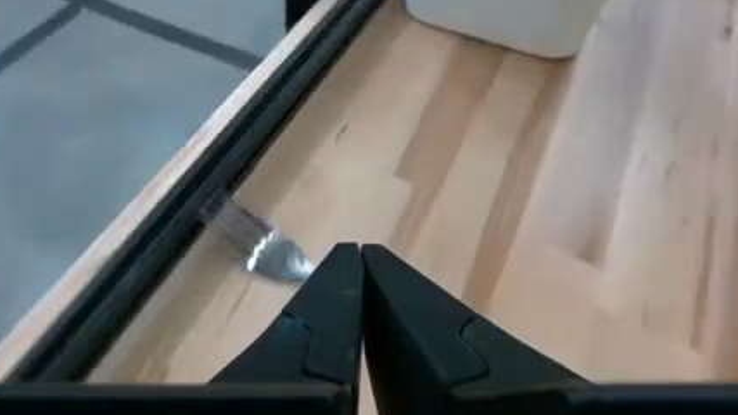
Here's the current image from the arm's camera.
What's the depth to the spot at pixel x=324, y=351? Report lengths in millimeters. 64 mm
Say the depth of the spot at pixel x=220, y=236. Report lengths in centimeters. 27.8 cm
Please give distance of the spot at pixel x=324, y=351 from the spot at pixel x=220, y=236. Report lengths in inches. 8.9 in
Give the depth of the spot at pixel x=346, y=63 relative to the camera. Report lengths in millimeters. 366 mm
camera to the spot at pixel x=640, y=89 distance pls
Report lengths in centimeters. 37.1 cm
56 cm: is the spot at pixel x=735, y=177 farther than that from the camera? no
